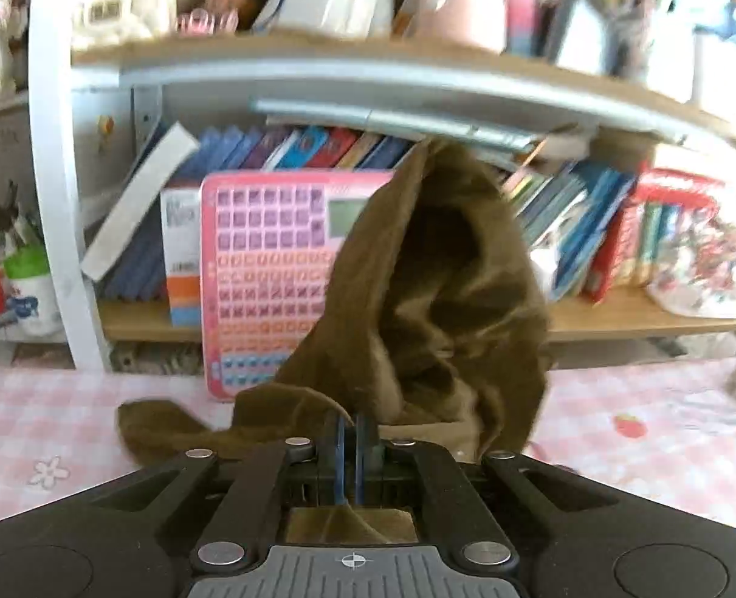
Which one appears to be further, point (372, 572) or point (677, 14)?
point (677, 14)

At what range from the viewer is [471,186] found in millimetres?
253

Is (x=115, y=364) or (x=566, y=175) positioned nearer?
(x=115, y=364)

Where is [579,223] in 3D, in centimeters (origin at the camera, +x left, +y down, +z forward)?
(-26.9, -9.7, 53.0)

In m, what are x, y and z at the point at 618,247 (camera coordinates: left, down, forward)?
(-0.333, -0.071, 0.538)

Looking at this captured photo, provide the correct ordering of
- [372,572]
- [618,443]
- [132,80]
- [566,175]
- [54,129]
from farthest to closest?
1. [566,175]
2. [132,80]
3. [618,443]
4. [54,129]
5. [372,572]

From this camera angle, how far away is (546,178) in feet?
1.658

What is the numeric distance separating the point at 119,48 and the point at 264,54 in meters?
0.141

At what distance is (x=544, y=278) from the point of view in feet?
1.695

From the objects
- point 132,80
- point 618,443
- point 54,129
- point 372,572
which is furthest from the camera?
point 132,80

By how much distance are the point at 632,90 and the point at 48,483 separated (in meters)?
0.663

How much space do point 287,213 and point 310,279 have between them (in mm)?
67

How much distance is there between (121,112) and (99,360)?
1.160 ft

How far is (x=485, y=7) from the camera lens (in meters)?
0.338

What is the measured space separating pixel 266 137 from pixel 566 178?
0.354 metres

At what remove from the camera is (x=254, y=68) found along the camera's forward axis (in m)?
0.444

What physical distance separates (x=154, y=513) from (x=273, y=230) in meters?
0.372

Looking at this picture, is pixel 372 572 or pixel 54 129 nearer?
pixel 372 572

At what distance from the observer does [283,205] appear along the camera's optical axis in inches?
16.61

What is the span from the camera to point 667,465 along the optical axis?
1.127 ft

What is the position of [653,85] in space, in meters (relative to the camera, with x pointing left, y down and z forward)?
(-0.298, -0.223, 0.367)

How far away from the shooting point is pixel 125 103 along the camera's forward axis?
21.53 inches

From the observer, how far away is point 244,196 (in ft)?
1.357
